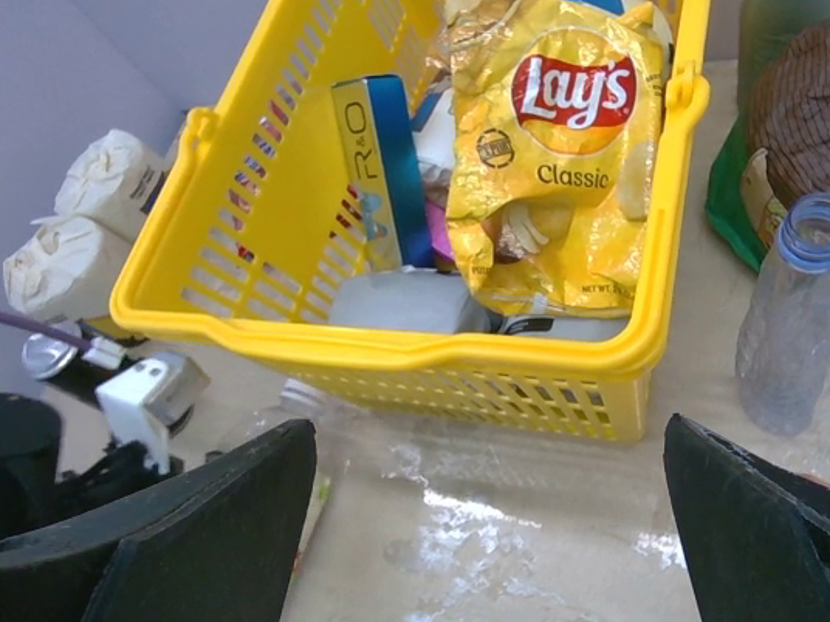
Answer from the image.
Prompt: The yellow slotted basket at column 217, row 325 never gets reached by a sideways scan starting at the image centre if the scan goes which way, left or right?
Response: right

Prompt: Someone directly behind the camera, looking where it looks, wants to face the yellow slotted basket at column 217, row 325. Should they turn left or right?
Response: left

